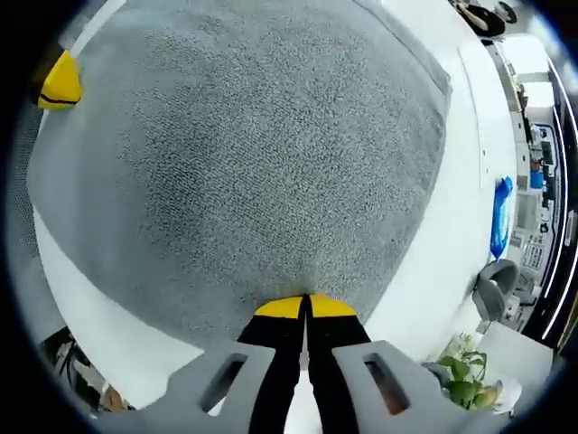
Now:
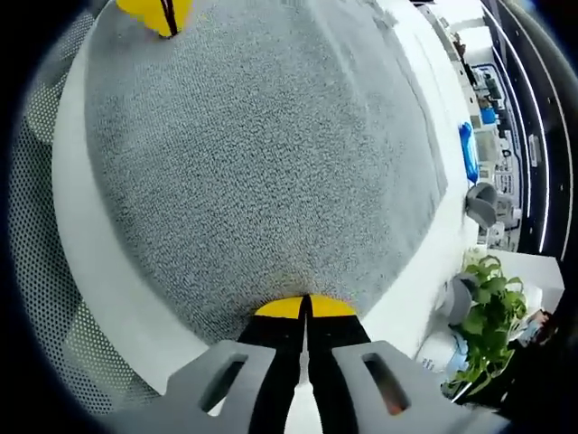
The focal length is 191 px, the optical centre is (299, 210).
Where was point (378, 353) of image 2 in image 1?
on the gripper
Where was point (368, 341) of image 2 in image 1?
on the gripper
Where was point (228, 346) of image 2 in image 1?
on the gripper
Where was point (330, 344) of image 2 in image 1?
on the gripper
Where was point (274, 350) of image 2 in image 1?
on the gripper
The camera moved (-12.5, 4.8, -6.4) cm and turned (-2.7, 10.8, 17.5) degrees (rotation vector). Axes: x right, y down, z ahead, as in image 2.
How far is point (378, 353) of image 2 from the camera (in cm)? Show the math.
Same point in image 1: it moves with the camera, so can't triangulate
Depth ≈ 5.0 cm
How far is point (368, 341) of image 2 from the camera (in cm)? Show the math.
Same point in image 1: it moves with the camera, so can't triangulate
Depth ≈ 5.9 cm
